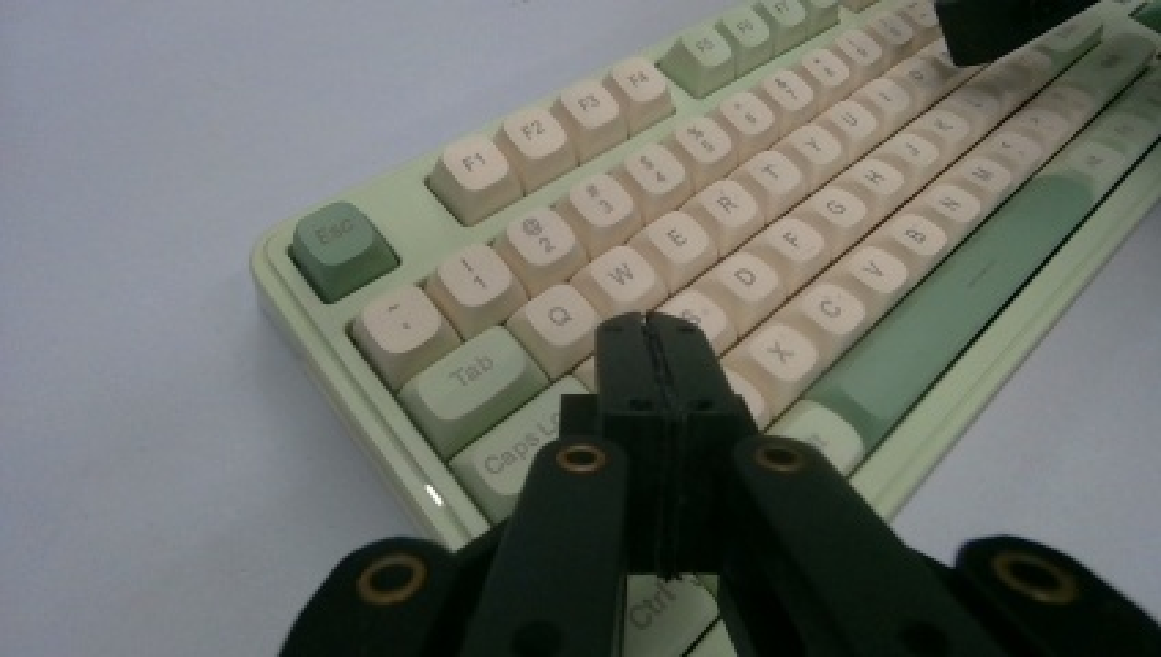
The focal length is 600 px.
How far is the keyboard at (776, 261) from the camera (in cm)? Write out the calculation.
Actual span ≈ 23.6 cm
Edge pixels: (260, 298), (1123, 237)
Span in the image = √((1123 - 260)² + (298 - 237)²) = 865 px
Depth = focal length · actual span / span in the image = 600 · 23.6 / 865 = 16.4 cm
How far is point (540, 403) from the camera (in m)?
0.124
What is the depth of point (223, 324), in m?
0.164
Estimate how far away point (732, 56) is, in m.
0.183
